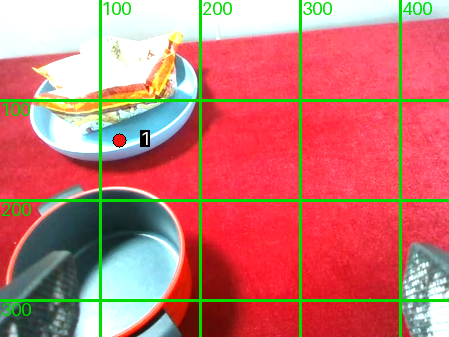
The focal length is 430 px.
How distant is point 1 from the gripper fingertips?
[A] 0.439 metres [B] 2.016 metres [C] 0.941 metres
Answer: [A] 0.439 metres
